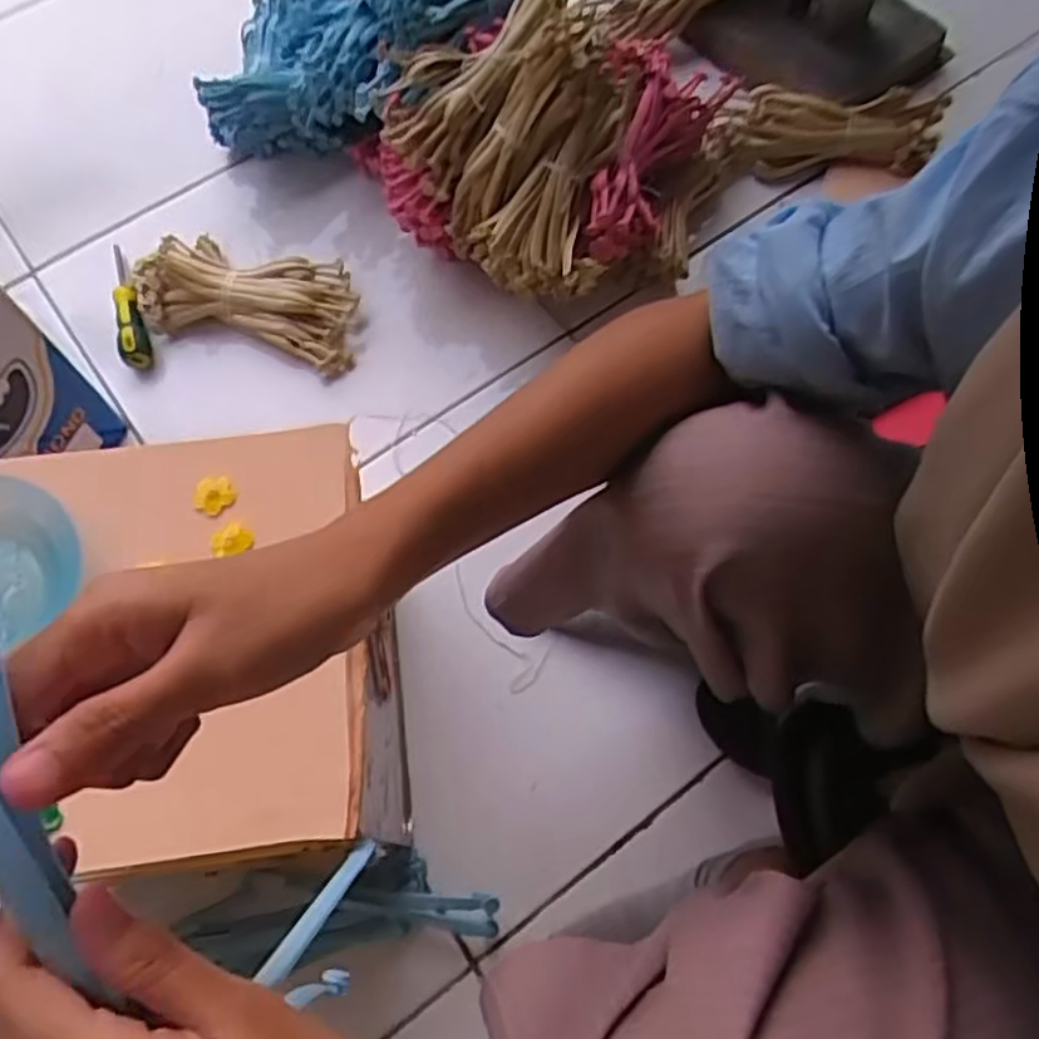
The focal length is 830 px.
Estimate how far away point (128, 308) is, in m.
0.816
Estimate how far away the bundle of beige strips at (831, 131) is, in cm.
86.6
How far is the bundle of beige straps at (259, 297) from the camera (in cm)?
82.6
